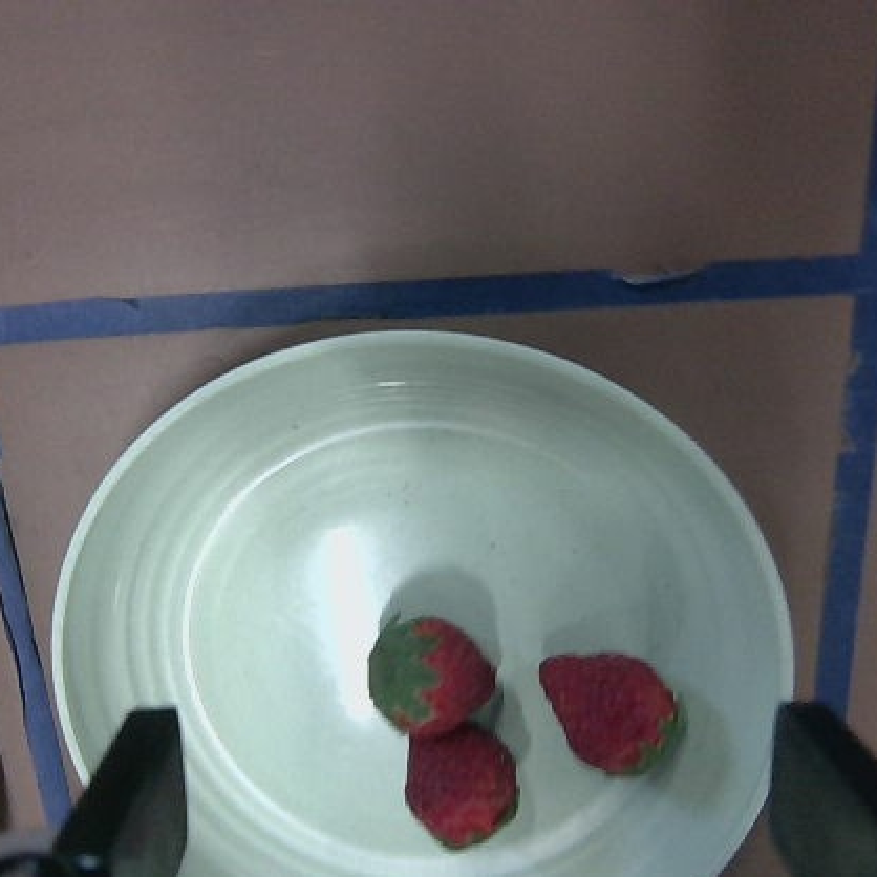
estimated width of the strawberry at (613, 703) = 3cm
